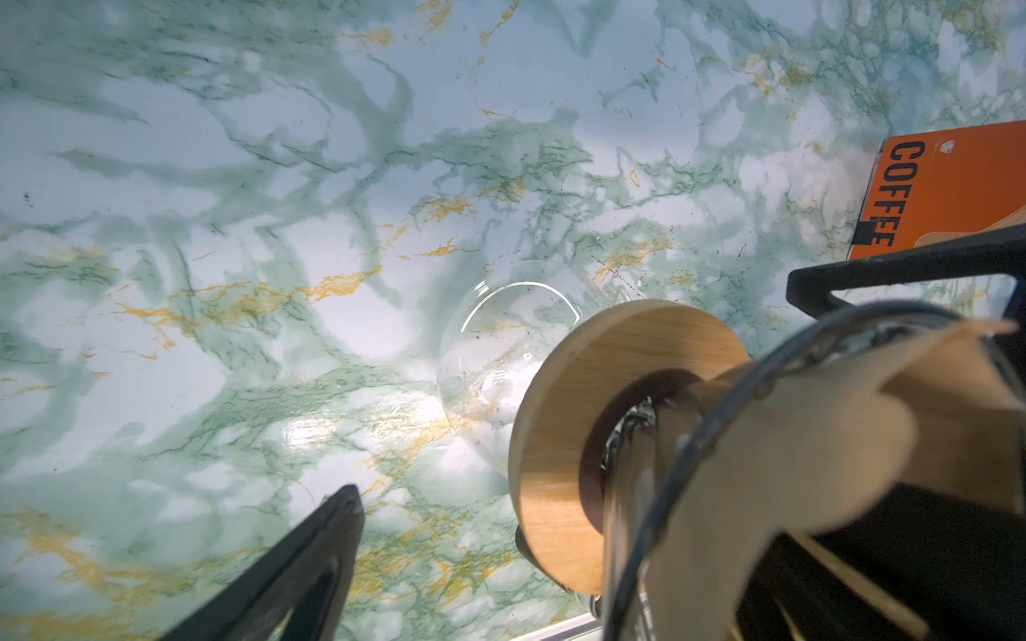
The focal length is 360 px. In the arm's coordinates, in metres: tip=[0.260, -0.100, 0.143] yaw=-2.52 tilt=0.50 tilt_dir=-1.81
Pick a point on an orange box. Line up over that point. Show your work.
Orange box: pixel (946, 190)
Going straight down, the gripper lands at: (513, 471)
Gap right in the image ≈ 0.394 m
Gap up in the image ≈ 0.099 m
Image right, in the arm's axes = (cos(yaw), sin(yaw)) = (cos(-2.52), sin(-2.52)) = (-0.813, -0.582)
Image up, in the arm's axes = (-sin(yaw), cos(yaw)) = (0.582, -0.813)
Move = gap right · image right + gap up · image up = 0.394 · (-0.813, -0.582) + 0.099 · (0.582, -0.813) = (-0.263, -0.310) m
Target = tip + move = (0.260, -0.100) + (-0.263, -0.310) = (-0.003, -0.410) m
Length of the move = √((-0.263)² + (-0.310)²) = 0.407 m
Lined up before the move (within 0.02 m)? 0.407 ≥ 0.02, so no
